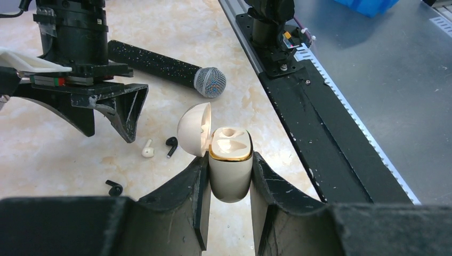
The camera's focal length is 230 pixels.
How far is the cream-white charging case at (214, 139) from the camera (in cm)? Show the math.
Physical span: about 5.1 cm
Edge pixels: (192, 107), (248, 188)
Span in the image = sqrt((248 - 192)^2 + (188 - 107)^2) = 98 px
Depth = focal length * physical span / span in the image = 230 * 5.1 / 98 = 12.0 cm
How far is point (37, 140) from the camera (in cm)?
35.0
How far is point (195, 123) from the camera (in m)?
0.116
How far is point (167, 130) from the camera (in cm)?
37.0
